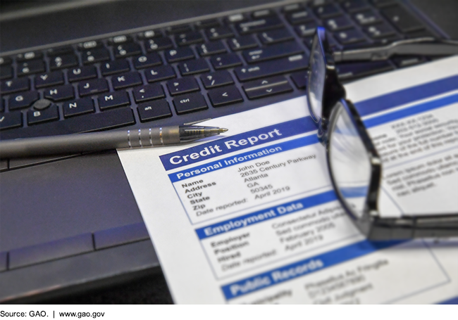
**Question:** I'd like to know which is nearer the camera: the eyeglass lens near (x=349, y=161) or the arrow key near (x=225, y=96).
**Answer:** eyeglass lens

**Question:** How far is the black keyboard key near (x=272, y=67) from where the picture was taken in inches? Just the number.
**Answer:** 13.0

**Question:** Distance of the black keyboard key near (x=272, y=67) relative to the arrow key near (x=225, y=96) in inches? Just the number.
**Answer:** 1.3

